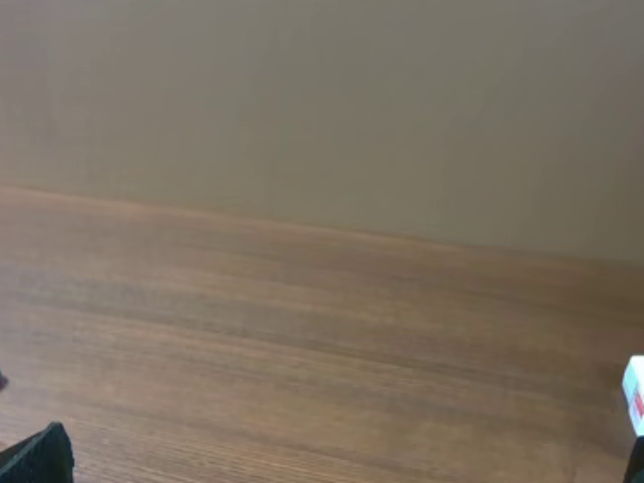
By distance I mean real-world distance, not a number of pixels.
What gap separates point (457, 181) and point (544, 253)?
4.82 inches

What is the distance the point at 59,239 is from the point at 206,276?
0.175m

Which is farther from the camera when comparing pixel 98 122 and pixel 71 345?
pixel 98 122

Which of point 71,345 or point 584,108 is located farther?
point 584,108

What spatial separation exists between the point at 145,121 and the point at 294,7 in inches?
8.36

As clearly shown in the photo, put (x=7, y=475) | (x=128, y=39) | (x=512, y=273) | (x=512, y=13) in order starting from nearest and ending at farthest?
(x=7, y=475)
(x=512, y=13)
(x=512, y=273)
(x=128, y=39)

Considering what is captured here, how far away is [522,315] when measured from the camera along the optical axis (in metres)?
0.489

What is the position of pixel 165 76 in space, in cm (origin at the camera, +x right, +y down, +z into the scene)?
(-16.5, -17.5, 62.2)

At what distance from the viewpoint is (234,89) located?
0.610 metres

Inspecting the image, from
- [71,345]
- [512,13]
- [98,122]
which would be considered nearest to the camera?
[71,345]

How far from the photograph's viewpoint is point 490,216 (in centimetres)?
60.1

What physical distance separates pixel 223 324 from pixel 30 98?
1.314 feet

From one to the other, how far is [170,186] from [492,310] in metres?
0.393

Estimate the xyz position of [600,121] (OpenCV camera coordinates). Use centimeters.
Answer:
(26.7, -11.5, 53.6)

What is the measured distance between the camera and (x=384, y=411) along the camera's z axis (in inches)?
14.83

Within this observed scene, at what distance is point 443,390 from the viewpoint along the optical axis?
397 millimetres

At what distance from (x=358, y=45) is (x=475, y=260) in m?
0.244

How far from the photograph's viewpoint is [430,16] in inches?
21.01

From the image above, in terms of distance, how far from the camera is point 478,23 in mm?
526

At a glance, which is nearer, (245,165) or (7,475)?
(7,475)

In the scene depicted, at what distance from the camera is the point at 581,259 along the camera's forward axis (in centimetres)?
59.5

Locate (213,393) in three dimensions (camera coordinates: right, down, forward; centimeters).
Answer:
(-7.2, 10.2, 38.8)

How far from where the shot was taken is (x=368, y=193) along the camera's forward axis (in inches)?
24.54
